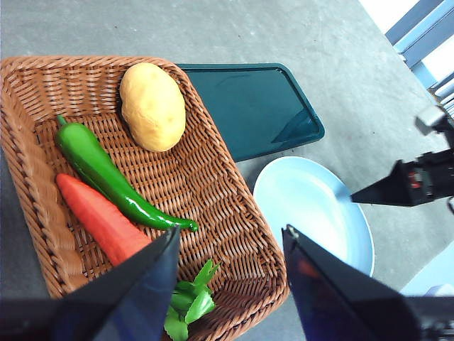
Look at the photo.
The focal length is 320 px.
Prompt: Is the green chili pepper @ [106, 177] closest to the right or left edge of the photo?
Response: left

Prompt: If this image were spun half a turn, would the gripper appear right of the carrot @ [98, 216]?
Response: no

